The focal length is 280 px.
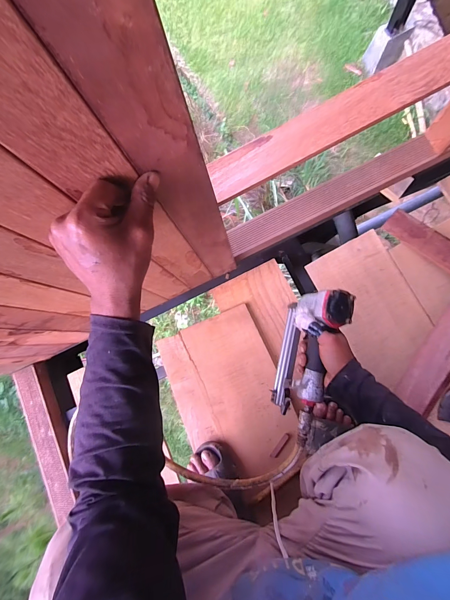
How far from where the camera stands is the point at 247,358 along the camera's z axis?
0.70m

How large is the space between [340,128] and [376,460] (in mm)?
426

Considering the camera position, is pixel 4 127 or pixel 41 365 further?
pixel 41 365

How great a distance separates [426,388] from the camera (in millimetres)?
599

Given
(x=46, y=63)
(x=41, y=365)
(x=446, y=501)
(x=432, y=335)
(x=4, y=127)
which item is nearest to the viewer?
(x=46, y=63)

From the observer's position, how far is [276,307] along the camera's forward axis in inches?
28.28

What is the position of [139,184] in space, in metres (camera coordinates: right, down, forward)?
(-0.082, -0.111, 0.267)

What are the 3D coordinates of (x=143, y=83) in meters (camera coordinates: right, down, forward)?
(-0.056, -0.149, 0.193)

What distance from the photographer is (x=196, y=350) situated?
711 mm

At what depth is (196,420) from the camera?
70.4 centimetres

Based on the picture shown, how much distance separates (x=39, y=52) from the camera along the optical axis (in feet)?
0.50

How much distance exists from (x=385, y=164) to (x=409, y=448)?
0.64 meters

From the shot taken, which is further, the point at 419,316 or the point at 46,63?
the point at 419,316

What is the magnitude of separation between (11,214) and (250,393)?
58.8 cm

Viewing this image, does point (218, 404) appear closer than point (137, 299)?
No

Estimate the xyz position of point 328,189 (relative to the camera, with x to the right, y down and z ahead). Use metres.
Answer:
(0.249, -0.266, 0.672)

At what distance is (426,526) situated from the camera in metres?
0.22

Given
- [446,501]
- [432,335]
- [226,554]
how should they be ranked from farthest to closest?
[432,335]
[226,554]
[446,501]

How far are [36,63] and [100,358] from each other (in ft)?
0.74

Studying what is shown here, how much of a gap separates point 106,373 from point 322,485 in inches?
11.05

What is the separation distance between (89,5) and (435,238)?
0.77 meters

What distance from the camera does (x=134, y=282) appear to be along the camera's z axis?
0.27 metres

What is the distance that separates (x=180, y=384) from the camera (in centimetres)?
71.4
